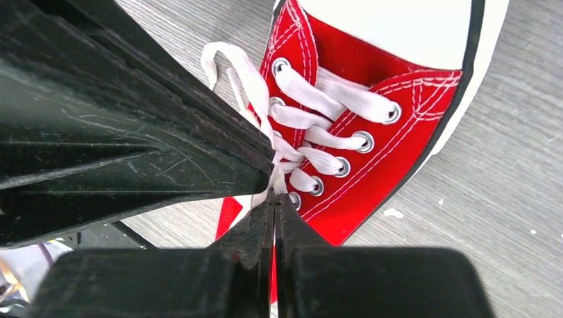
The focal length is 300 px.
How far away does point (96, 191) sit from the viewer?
0.087m

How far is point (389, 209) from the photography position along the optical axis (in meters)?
0.182

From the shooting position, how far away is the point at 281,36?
120 millimetres

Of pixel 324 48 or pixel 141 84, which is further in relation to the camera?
pixel 324 48

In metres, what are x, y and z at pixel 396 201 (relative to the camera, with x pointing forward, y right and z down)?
(0.177, 0.068, 0.025)

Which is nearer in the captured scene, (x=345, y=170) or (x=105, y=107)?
(x=105, y=107)

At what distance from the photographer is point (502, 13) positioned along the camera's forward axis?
0.327ft

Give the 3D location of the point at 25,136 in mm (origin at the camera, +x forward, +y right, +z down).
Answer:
(67, -58, -5)

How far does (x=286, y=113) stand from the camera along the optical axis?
0.128 metres

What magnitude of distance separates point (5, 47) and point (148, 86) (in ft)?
0.083

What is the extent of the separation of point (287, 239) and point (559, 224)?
5.95 inches

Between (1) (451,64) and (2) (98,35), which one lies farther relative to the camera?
(1) (451,64)

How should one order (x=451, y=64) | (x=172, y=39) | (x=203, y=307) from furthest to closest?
(x=172, y=39) → (x=451, y=64) → (x=203, y=307)

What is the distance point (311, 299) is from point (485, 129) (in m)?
0.149

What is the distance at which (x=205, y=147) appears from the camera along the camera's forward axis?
0.079 metres

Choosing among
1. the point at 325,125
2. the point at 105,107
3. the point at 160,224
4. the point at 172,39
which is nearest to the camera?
the point at 105,107

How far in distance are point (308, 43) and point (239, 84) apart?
7.8cm

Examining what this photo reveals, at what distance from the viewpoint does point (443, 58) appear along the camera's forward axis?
103mm

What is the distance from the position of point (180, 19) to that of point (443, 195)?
185 mm

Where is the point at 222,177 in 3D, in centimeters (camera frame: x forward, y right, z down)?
(9.1, -1.8, 0.6)

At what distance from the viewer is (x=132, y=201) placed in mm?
89

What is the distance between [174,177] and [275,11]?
8.2 centimetres

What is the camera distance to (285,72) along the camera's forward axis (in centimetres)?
12.0
